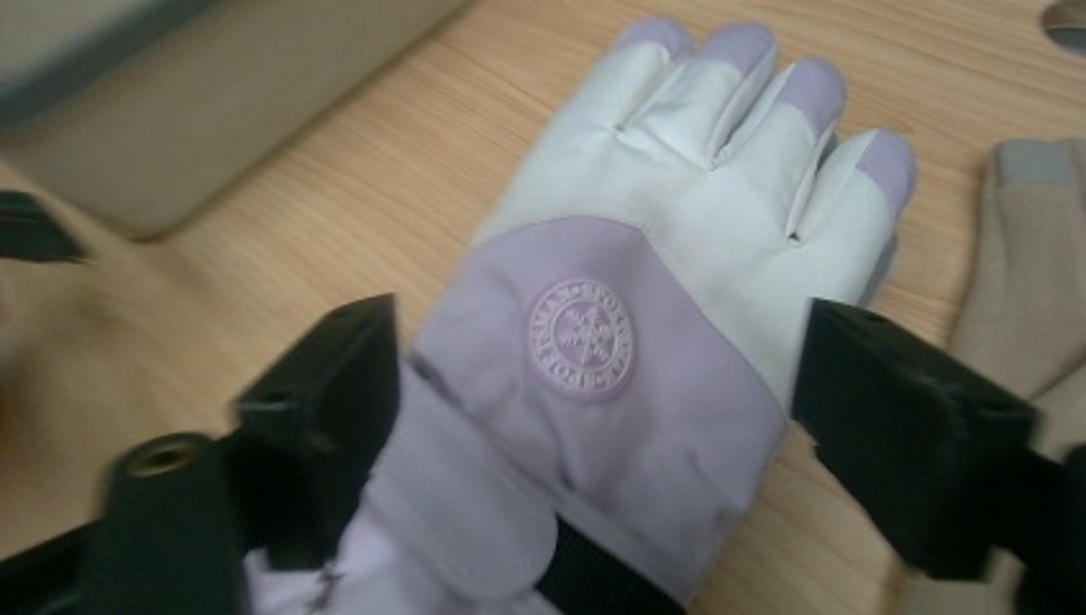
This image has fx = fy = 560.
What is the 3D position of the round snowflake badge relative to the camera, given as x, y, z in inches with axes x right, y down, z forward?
0.3, 0.1, 5.2
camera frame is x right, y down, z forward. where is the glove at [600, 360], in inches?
0.5, 0.5, 5.1
